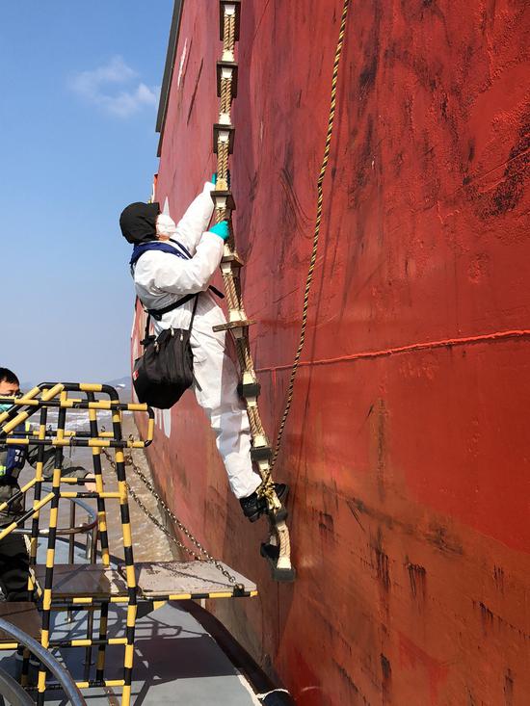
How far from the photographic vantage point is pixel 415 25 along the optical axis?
72.7 inches

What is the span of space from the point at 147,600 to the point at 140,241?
5.35ft

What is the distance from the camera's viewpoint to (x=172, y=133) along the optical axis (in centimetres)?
1078

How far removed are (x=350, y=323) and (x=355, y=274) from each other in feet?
0.58

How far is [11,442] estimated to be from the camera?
257 cm

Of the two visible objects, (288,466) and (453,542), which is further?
(288,466)

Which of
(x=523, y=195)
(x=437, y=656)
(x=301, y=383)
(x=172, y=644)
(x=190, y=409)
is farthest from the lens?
(x=190, y=409)

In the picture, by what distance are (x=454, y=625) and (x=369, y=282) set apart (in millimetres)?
1082

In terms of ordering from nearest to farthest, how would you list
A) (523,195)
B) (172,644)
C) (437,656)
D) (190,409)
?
(523,195), (437,656), (172,644), (190,409)

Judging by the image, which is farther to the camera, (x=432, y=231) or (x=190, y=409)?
(x=190, y=409)

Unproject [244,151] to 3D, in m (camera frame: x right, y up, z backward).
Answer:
(-0.14, 1.37, -4.32)

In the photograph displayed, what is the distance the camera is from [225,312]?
5.03 m

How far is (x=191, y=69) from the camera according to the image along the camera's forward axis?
800 centimetres

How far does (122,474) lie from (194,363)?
704mm

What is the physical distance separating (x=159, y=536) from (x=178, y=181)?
17.8ft

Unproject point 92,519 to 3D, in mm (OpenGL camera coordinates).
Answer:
(-1191, -1155, -4395)

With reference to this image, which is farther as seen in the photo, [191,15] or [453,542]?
[191,15]

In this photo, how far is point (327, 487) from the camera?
2.55m

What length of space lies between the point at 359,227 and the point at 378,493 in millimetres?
918

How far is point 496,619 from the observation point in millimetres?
1424

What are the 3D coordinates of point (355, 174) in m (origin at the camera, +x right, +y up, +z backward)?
(0.33, 0.65, -2.30)

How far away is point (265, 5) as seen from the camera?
3.71 metres

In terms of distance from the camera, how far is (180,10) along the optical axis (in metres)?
9.52
